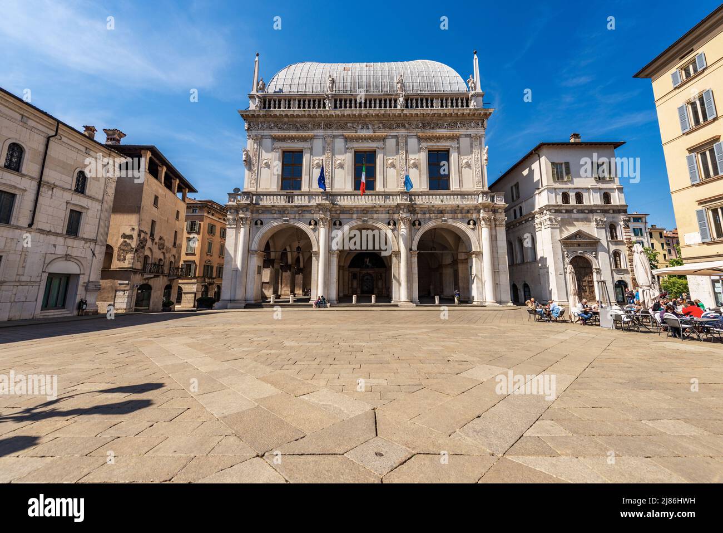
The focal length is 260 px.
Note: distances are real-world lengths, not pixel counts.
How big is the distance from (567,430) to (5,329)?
59.2 ft

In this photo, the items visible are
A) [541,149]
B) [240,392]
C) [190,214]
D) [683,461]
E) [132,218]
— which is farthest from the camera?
[190,214]

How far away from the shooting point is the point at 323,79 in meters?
25.3

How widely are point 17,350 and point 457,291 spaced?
79.5 feet

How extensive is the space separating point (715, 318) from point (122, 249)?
100.0ft

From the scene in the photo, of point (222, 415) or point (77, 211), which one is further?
point (77, 211)

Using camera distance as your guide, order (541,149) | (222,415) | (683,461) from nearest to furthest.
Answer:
(683,461)
(222,415)
(541,149)

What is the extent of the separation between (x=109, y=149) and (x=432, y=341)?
922 inches

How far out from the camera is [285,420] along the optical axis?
2.92 meters

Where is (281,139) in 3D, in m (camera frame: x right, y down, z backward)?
(-6.81, -10.82, -22.61)

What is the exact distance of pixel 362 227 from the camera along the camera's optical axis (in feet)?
70.2

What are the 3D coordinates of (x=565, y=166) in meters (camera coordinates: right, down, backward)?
(17.57, -8.56, -22.77)

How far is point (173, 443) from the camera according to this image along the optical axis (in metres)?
2.45

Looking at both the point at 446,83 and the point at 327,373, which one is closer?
the point at 327,373

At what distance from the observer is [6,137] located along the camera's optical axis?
1306 cm

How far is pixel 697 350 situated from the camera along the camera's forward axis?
6.61 meters

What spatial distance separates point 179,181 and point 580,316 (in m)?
33.6

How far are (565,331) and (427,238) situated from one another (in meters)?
19.5

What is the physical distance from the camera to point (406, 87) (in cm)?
2466

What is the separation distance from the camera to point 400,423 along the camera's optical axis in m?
2.88

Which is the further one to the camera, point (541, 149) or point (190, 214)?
point (190, 214)

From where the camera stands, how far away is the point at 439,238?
2730 cm
